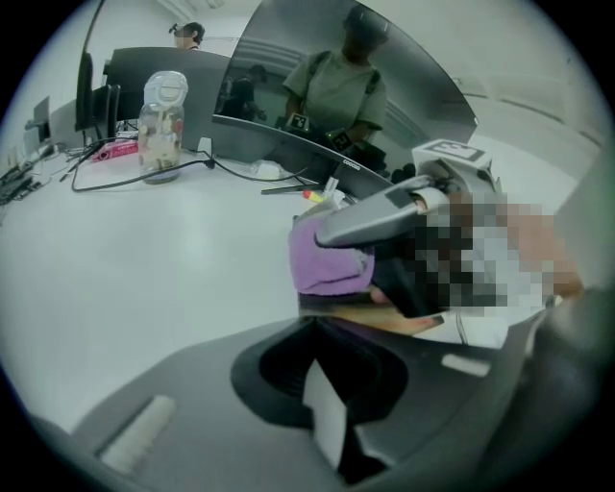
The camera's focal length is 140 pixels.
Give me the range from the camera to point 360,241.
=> 10.1 cm
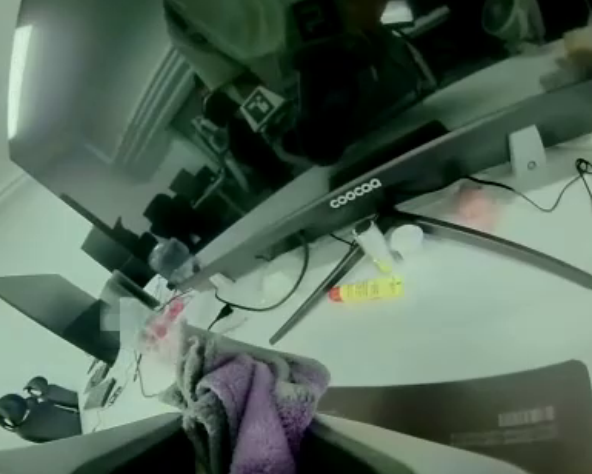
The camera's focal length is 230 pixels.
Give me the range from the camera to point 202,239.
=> 26.5 cm
